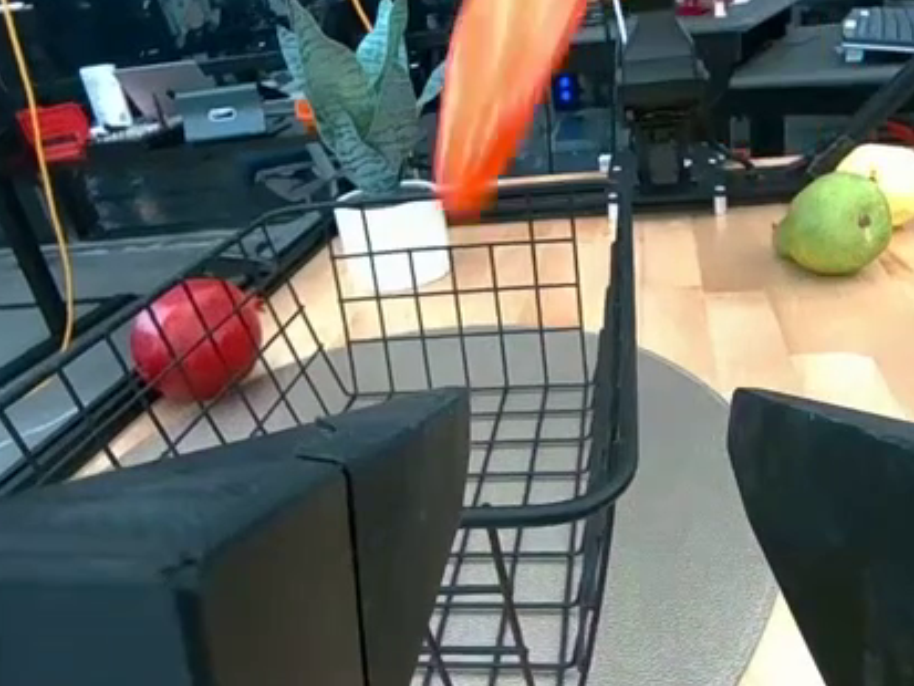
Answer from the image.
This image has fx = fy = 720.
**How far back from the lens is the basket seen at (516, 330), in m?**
0.512 m.

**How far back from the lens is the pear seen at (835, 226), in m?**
0.541 m.

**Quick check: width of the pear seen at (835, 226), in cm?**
7.7 cm.

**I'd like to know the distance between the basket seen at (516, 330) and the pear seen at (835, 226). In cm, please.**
25.4 cm.

